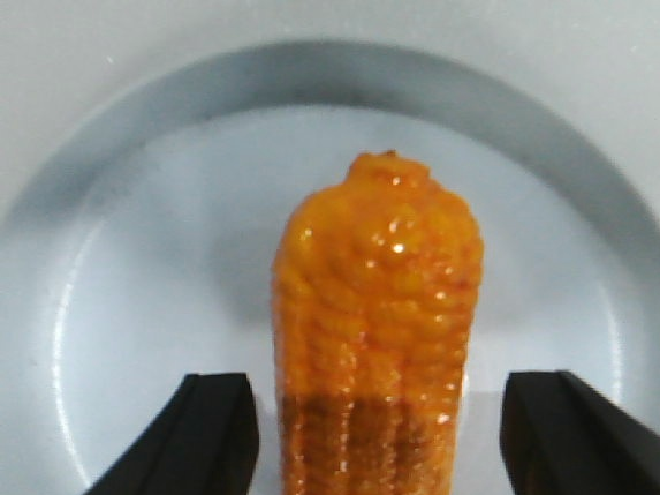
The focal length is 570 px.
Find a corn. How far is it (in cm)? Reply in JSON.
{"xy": [377, 268], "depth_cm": 10.3}
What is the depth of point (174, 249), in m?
0.15
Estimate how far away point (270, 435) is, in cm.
16.1
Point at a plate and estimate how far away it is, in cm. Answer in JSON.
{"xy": [139, 239], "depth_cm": 14.7}
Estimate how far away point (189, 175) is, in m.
0.14
